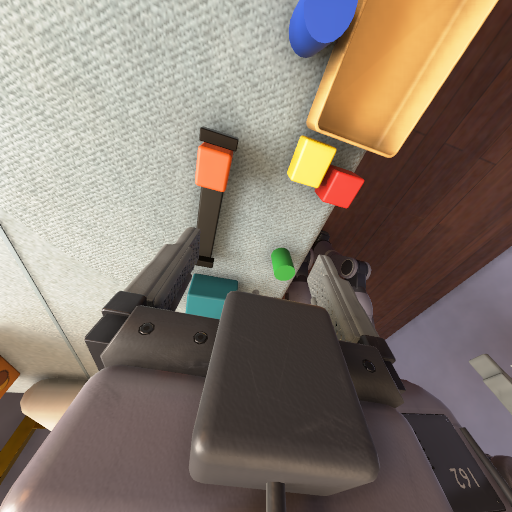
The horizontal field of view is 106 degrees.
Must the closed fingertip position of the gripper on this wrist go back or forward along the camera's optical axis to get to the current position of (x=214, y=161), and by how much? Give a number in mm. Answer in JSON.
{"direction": "forward", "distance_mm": 92}

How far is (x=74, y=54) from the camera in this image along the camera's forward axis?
23.2cm

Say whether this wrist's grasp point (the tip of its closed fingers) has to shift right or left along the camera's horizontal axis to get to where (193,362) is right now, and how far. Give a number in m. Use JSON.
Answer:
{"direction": "left", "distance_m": 0.020}

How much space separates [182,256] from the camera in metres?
0.115

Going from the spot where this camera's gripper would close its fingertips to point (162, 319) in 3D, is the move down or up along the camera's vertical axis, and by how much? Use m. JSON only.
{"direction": "down", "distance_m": 0.022}

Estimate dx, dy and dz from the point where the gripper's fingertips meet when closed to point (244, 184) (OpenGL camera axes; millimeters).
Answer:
(-22, 126, -179)

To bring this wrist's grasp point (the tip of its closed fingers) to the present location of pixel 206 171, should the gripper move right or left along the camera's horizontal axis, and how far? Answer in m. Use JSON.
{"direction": "left", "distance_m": 0.068}

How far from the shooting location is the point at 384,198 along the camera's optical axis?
1195 mm

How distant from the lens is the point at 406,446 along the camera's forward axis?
2.01 inches

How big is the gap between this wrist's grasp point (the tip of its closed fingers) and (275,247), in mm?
271

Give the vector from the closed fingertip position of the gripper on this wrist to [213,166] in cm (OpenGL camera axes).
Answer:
(-5.8, 11.9, -9.6)

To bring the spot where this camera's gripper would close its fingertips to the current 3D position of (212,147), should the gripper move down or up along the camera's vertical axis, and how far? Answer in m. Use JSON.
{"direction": "up", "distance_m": 0.142}

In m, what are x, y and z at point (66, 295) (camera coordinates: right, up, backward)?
(-0.487, -0.101, -0.491)

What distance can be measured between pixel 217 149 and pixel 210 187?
49mm

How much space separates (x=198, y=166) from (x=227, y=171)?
0.038 m

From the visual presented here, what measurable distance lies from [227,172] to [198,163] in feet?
0.127

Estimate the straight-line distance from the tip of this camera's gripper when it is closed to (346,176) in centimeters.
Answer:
22.1

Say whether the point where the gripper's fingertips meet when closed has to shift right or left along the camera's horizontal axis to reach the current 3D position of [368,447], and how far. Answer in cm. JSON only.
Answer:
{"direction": "right", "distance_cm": 1.8}

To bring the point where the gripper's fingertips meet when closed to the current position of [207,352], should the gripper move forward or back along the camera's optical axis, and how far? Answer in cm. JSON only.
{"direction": "back", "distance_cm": 9.7}

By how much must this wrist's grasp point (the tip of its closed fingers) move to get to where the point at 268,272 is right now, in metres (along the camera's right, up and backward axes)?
(0.030, -0.041, -0.314)
